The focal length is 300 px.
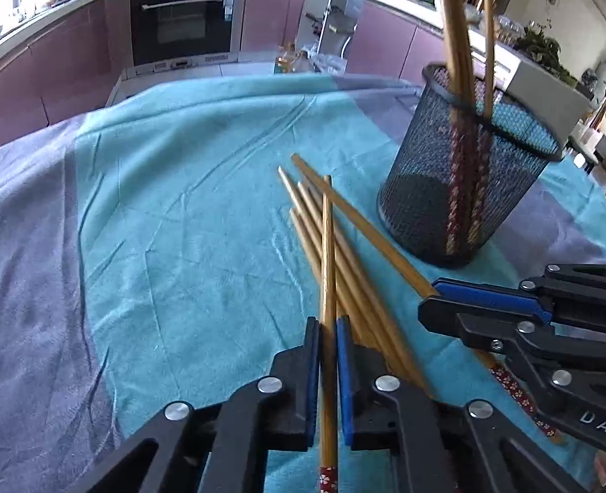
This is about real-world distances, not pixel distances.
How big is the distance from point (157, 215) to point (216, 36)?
2314mm

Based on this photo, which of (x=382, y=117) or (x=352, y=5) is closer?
(x=382, y=117)

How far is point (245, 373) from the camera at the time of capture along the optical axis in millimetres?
123

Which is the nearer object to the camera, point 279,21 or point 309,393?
point 309,393

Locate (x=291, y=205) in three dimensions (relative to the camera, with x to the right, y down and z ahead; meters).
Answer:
(-0.007, -0.025, 0.184)

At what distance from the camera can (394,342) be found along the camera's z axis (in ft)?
0.445

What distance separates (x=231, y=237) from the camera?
0.539 feet

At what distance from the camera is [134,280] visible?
139mm

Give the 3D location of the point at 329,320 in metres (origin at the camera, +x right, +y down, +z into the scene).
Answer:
(0.011, 0.031, 0.124)

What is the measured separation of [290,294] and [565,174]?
43.0 cm

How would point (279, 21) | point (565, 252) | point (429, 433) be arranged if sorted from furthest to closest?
point (279, 21)
point (565, 252)
point (429, 433)

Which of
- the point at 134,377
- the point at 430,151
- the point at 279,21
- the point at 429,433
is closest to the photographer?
the point at 429,433

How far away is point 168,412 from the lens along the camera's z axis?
0.065 meters

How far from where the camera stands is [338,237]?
172mm

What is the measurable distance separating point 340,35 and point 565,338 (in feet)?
5.776

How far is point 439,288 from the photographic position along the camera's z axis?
127 millimetres

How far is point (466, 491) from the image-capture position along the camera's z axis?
0.150 ft

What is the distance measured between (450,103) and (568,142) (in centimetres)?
236.0

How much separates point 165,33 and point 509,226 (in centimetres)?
238.1

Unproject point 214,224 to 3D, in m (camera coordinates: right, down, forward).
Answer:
(-0.051, -0.012, 0.167)

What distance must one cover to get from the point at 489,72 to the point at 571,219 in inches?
8.85

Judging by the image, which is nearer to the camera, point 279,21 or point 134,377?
point 134,377

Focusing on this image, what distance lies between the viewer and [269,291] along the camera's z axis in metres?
0.148
